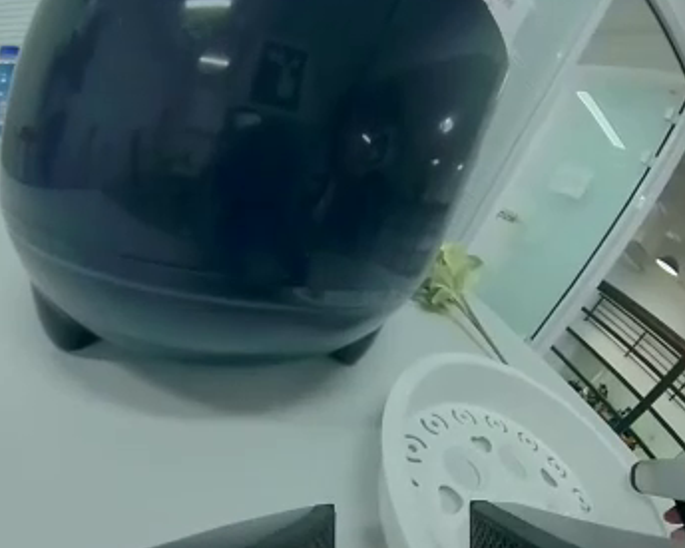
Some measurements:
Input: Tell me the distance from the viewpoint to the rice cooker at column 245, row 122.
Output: Depth: 0.089 m.
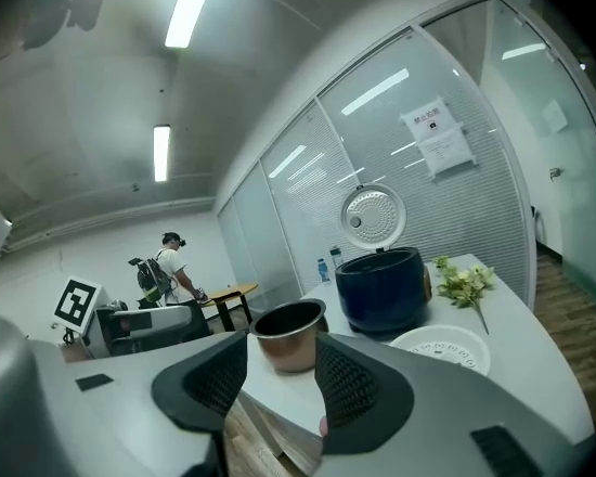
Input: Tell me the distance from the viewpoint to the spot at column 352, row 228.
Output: Depth: 0.693 m.
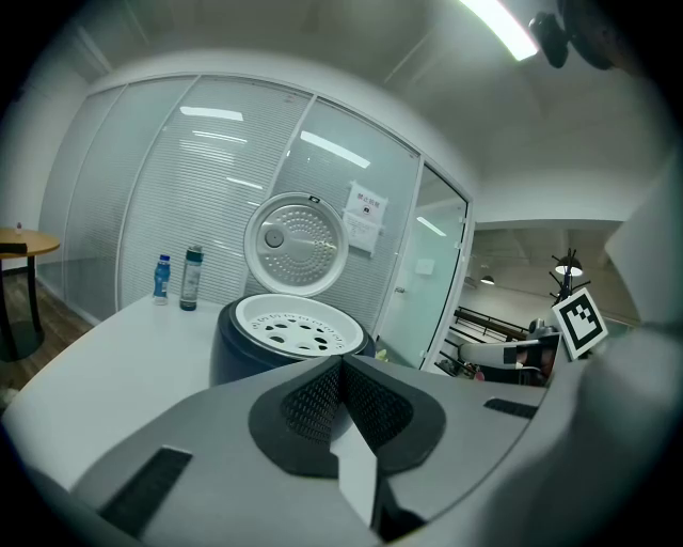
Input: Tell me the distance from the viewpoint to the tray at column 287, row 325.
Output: Depth: 0.305 m.
